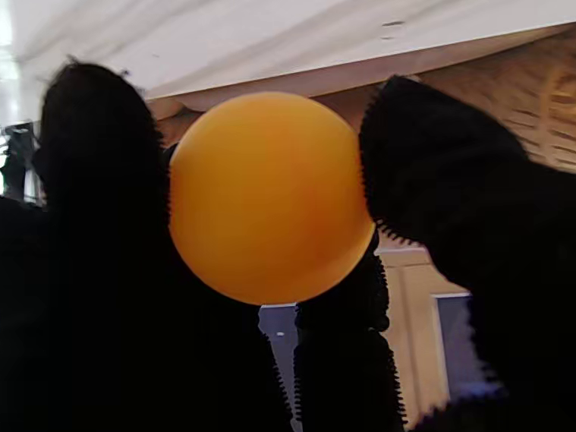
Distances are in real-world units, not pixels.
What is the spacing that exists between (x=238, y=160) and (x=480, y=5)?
0.34 meters

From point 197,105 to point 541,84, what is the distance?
1.356 ft

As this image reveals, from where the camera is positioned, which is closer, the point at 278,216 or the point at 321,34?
the point at 278,216

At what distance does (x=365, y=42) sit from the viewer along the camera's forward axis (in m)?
0.38

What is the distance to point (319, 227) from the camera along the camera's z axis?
89 millimetres

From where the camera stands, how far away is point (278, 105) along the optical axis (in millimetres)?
94

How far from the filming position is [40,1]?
23.4 cm

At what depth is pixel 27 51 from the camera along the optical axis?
28.6cm

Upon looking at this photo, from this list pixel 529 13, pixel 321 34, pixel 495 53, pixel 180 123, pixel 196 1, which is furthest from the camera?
pixel 180 123

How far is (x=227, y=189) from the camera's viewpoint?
0.284 feet

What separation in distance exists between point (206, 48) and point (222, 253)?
0.29 meters

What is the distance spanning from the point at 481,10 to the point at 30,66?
0.37 metres

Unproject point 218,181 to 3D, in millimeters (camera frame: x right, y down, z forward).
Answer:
(-15, -7, 87)

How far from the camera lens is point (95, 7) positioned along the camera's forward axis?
25.2 cm

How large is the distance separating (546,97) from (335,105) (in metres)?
0.23

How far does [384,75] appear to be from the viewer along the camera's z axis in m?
0.51

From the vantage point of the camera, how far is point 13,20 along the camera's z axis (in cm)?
24.7

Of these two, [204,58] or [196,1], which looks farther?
[204,58]

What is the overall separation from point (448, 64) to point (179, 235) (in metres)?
0.50

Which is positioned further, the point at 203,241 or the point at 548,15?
the point at 548,15

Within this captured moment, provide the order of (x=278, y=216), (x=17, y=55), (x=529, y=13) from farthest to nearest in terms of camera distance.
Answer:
(x=529, y=13)
(x=17, y=55)
(x=278, y=216)

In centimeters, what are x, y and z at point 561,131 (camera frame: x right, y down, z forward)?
(29.4, -9.2, 48.6)

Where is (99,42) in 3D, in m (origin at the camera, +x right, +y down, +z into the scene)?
(-0.142, -0.130, 0.296)
